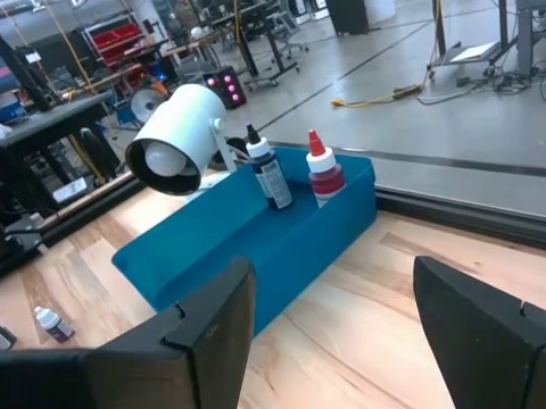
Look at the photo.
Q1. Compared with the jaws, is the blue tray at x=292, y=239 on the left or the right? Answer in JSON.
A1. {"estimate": "left"}

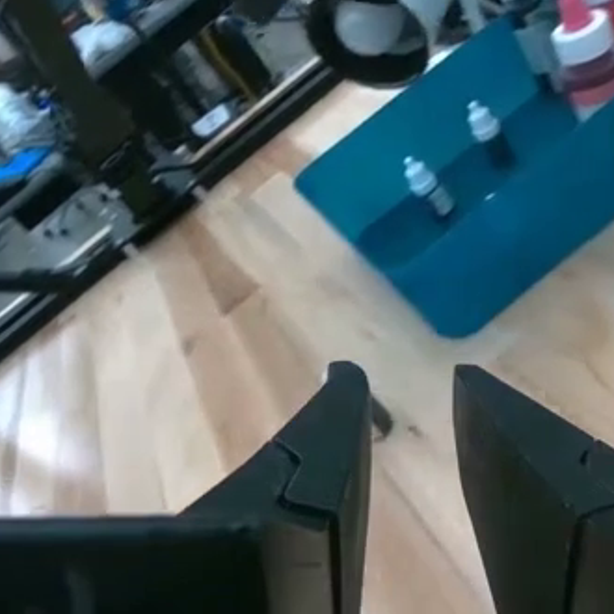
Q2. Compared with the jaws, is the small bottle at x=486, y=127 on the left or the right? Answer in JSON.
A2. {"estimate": "right"}

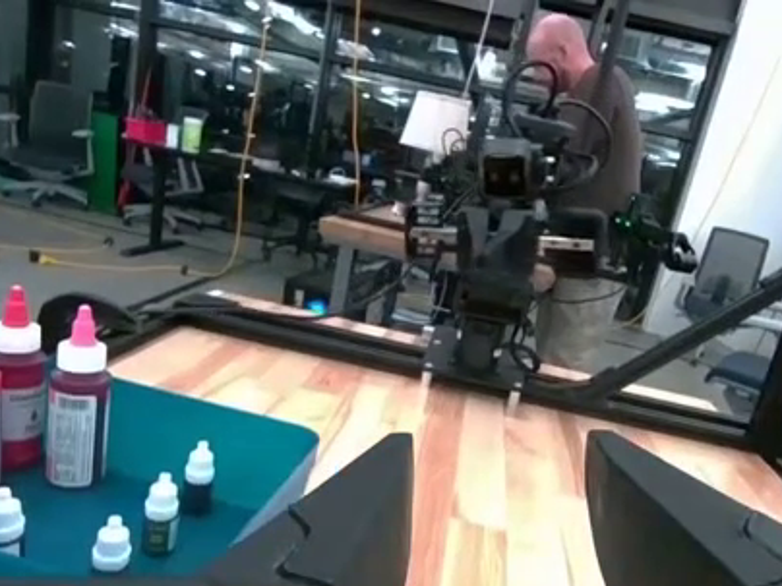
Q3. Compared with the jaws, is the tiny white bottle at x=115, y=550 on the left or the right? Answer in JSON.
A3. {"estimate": "left"}

